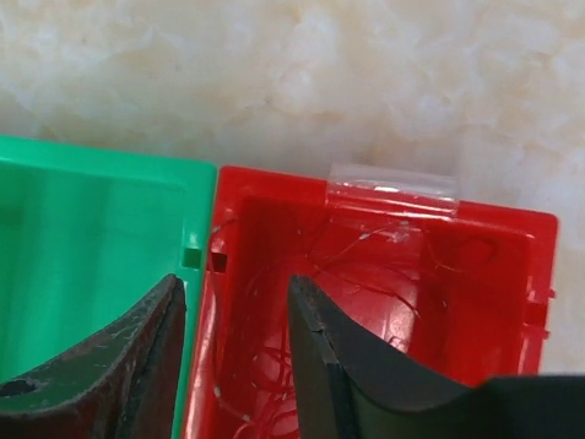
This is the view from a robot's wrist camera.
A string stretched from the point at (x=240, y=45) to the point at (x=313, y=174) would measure 7.5 centimetres.
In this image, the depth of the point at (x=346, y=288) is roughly 26.4 centimetres.
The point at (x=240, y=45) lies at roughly 26.8 centimetres from the camera.
